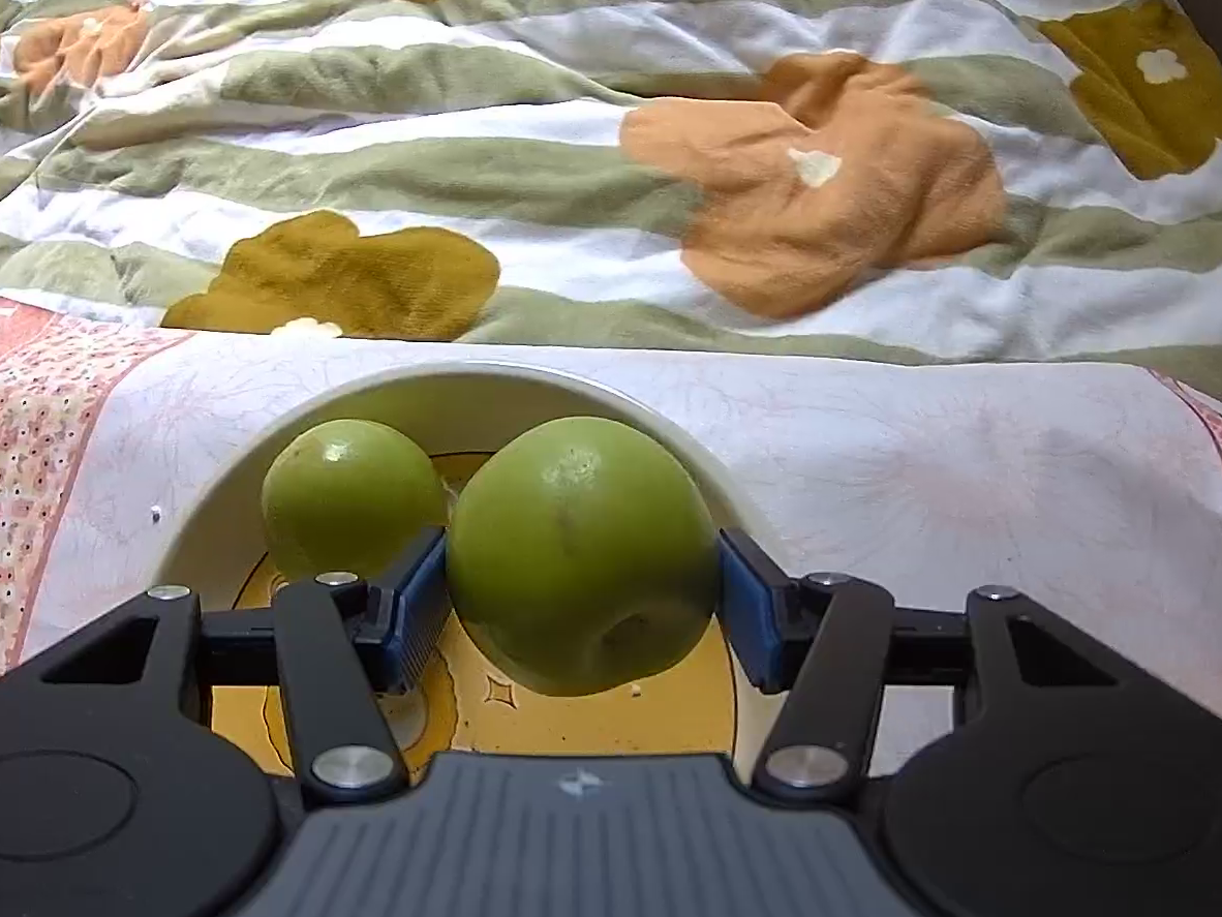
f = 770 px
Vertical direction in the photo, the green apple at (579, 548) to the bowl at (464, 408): up.
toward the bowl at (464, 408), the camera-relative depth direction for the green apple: farther
